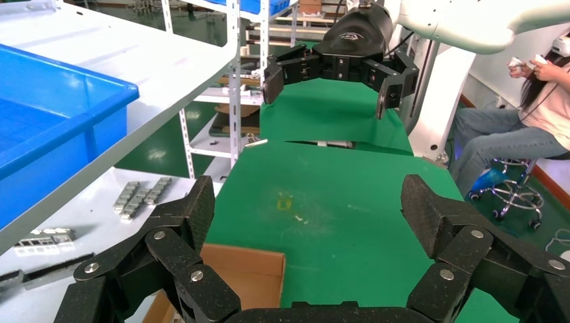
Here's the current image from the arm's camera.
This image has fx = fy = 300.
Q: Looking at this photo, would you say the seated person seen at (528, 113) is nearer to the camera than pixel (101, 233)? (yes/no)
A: No.
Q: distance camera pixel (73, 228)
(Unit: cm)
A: 75.5 centimetres.
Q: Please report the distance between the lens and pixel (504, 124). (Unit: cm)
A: 195.5 centimetres.
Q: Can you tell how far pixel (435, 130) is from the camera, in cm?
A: 194.9 centimetres.
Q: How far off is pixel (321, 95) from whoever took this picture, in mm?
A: 1407 millimetres.
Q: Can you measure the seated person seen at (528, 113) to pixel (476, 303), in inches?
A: 66.5 inches.
